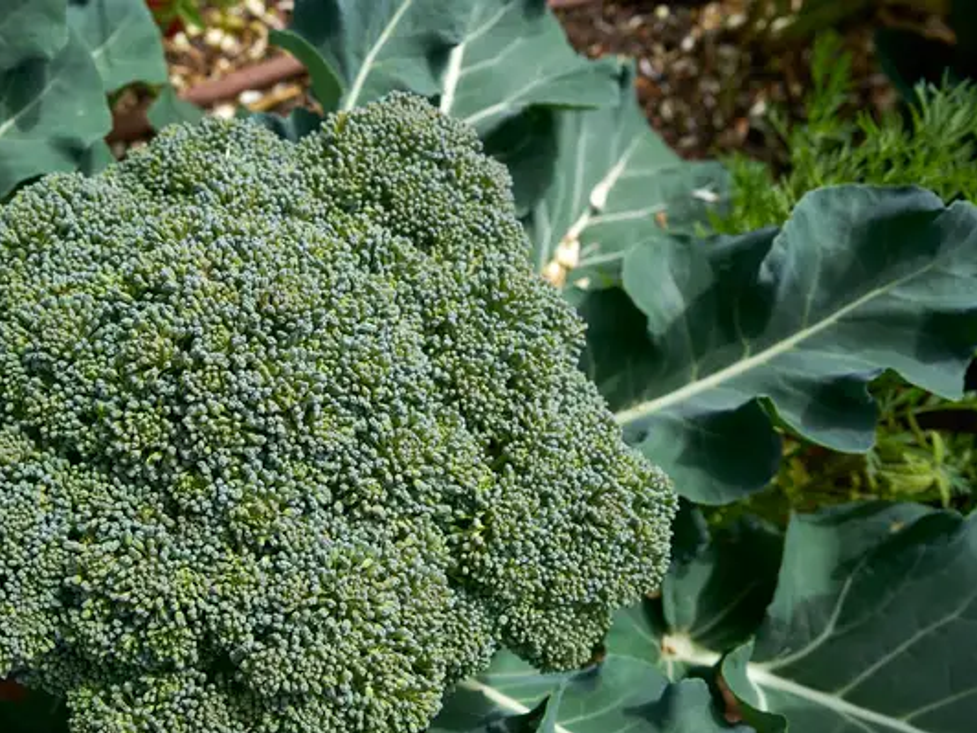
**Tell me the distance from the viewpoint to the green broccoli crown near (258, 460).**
Approx. 27.3cm

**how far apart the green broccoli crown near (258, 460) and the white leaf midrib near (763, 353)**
Approx. 13.2cm

